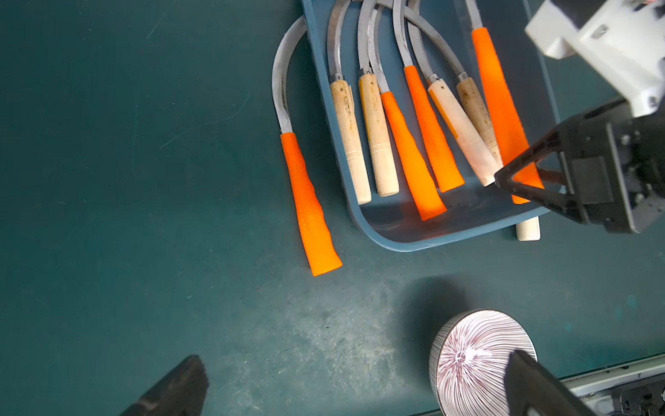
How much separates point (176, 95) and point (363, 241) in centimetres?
24.2

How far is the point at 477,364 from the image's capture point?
11.93 inches

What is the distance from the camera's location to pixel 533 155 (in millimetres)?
204

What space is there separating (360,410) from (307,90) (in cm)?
32.8

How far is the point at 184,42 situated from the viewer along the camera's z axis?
0.315 meters

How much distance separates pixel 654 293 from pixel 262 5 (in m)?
0.617

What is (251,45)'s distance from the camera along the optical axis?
1.073 feet

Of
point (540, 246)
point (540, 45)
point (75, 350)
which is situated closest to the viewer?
point (540, 45)

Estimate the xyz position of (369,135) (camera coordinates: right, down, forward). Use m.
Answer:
(0.041, -0.074, 0.316)

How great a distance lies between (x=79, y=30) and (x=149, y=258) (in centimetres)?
22.4

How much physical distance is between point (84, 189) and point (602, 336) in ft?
2.003

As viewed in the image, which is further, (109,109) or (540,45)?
(109,109)

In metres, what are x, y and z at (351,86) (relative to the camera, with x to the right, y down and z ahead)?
(0.023, -0.131, 0.336)

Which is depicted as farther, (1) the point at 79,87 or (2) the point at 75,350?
(1) the point at 79,87

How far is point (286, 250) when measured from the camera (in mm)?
303

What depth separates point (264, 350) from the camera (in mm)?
286

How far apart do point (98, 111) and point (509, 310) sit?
1.604 feet

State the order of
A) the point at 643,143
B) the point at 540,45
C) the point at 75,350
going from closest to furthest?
the point at 643,143 → the point at 540,45 → the point at 75,350

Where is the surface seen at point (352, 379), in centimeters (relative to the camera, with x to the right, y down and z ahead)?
(2.1, 16.8, 29.5)

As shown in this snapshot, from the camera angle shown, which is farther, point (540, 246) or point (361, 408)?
point (540, 246)

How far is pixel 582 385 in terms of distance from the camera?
13.06 inches

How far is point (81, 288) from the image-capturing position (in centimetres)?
26.9

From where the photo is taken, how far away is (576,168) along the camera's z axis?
0.525 feet
